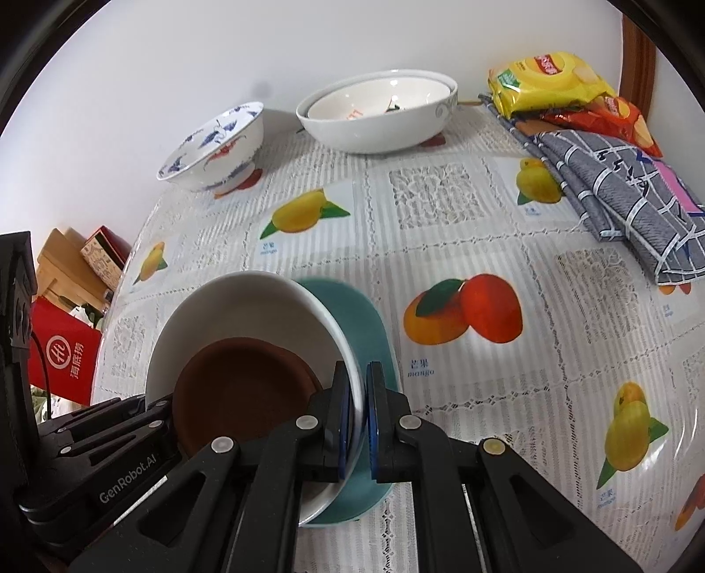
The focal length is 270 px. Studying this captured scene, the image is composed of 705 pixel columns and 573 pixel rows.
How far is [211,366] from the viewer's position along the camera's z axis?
112 millimetres

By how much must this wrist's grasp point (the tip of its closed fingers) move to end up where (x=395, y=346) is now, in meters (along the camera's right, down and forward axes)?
(0.023, -0.007, 0.046)

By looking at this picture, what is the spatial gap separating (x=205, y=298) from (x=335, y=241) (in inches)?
5.04

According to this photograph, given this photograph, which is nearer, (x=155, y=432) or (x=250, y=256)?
(x=155, y=432)

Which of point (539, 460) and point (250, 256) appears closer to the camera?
point (539, 460)

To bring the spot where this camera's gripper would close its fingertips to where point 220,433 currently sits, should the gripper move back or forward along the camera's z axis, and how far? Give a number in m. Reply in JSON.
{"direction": "back", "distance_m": 0.022}

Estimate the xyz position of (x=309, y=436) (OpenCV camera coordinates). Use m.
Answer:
(-0.015, 0.041, 0.073)

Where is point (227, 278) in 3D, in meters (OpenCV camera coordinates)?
(-0.067, -0.011, 0.127)

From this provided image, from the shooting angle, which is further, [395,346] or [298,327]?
[395,346]

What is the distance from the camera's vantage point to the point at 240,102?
0.325 m

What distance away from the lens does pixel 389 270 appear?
0.203 metres

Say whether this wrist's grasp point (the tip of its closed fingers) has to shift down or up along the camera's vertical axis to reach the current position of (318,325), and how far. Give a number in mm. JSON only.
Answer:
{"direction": "up", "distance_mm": 25}

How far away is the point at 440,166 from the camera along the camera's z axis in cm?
24.7

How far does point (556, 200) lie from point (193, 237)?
0.419 meters

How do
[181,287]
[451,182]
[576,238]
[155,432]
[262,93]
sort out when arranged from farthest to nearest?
[262,93] > [181,287] > [451,182] > [576,238] > [155,432]

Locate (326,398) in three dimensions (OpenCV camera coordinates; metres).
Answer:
(-0.011, 0.035, 0.094)

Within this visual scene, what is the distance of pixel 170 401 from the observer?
10.8 cm

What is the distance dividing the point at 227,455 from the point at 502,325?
170mm

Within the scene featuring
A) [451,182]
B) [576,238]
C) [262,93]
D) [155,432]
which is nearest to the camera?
[155,432]

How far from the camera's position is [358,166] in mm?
278

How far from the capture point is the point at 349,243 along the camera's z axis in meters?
0.226

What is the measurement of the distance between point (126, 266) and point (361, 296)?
1.426ft

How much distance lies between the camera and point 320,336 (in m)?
0.126

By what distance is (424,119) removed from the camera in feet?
0.701

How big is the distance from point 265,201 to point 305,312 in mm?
215

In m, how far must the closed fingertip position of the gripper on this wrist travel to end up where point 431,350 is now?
0.061

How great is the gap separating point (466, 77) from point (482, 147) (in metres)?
0.181
